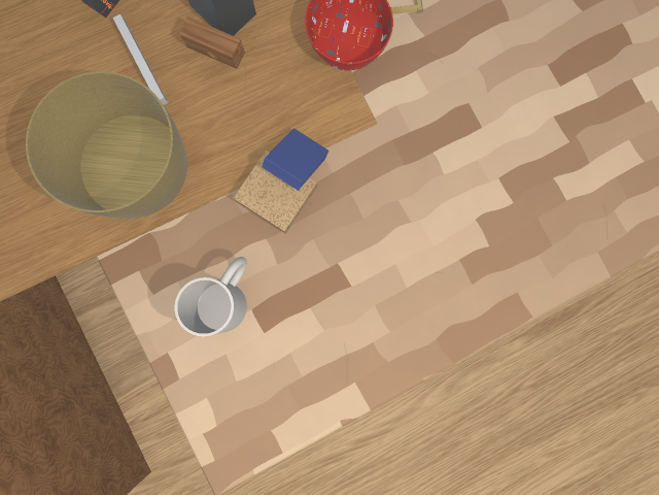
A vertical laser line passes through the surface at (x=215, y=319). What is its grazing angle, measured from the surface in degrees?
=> 90°
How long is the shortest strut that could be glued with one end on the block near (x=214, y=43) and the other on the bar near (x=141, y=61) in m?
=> 0.056 meters
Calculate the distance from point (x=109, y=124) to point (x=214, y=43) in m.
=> 0.172 meters
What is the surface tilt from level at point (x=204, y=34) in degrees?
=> 0°
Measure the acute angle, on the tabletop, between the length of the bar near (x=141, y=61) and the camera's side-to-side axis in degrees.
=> 62°
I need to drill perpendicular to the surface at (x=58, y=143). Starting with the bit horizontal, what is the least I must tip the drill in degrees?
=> 6°
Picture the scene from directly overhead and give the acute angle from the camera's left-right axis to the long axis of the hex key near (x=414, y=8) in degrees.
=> 7°
